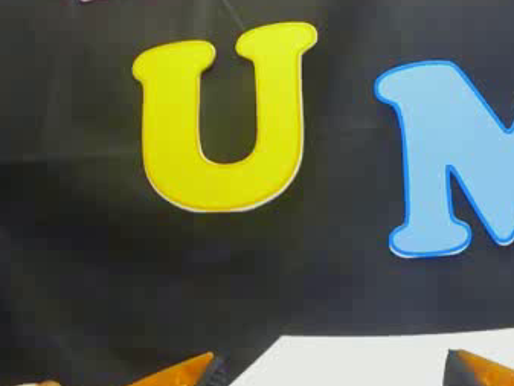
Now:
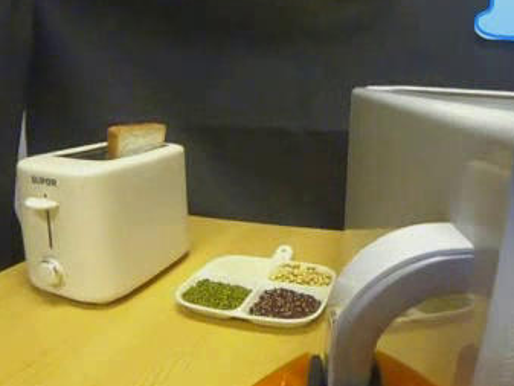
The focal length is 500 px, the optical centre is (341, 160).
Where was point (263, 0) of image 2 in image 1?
[170, 222]
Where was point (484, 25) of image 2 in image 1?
[400, 243]
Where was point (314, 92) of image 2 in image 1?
[227, 323]
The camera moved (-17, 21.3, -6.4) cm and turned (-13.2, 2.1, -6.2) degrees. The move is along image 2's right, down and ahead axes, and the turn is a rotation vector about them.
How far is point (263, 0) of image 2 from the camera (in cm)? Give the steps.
In image 1: (170, 222)
Lens distortion: too large to triangulate
Depth by eye ≈ 77.3 cm
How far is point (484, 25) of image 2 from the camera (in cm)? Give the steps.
In image 1: (400, 243)
Lens distortion: too large to triangulate
Depth by eye ≈ 71.7 cm
